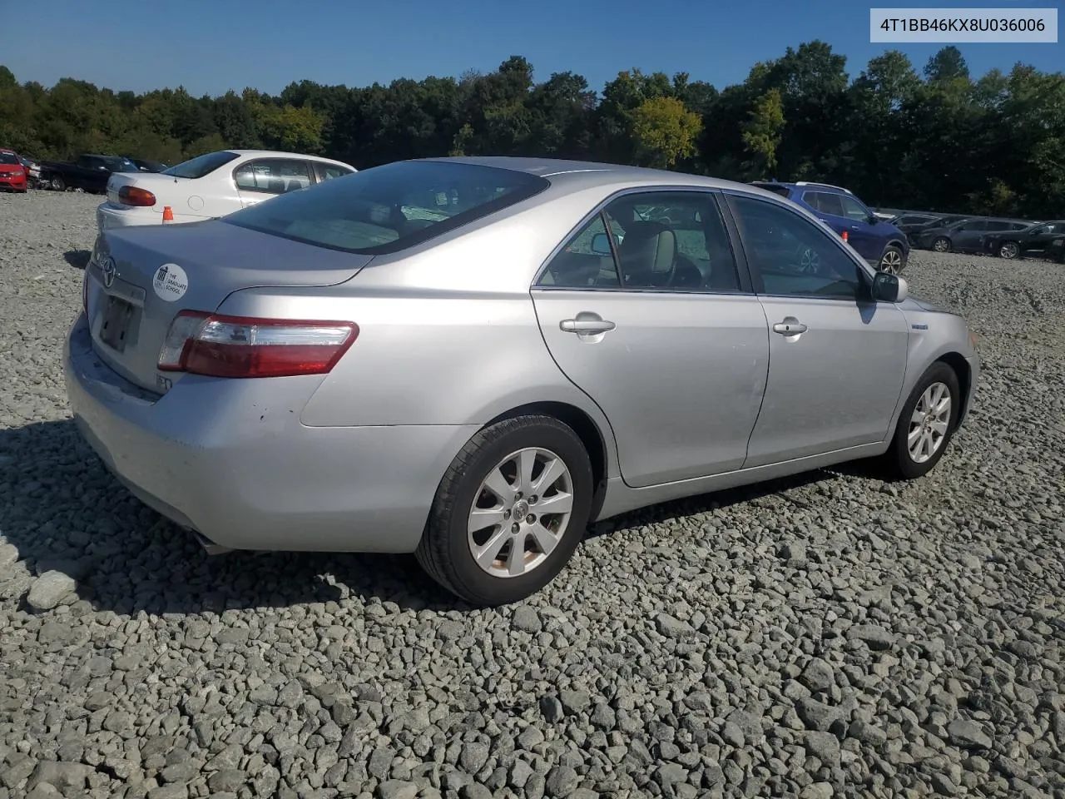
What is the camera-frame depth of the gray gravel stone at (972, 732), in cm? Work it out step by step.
Edge pixels: (947, 734), (990, 738)
Actual size across the view ≈ 13.7 cm
Size in the image = √((990 − 947)² + (738 − 734)²) = 43 px
Focal length ≈ 930 px
Distance = focal length × actual size ÷ size in the image = 930 × 13.7 ÷ 43 = 296.3 cm
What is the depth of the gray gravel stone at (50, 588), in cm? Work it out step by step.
Edge pixels: (28, 590), (75, 590)
Actual size across the view ≈ 16.4 cm
Size in the image = 75 − 28 = 47 px
Distance = focal length × actual size ÷ size in the image = 930 × 16.4 ÷ 47 = 324.5 cm
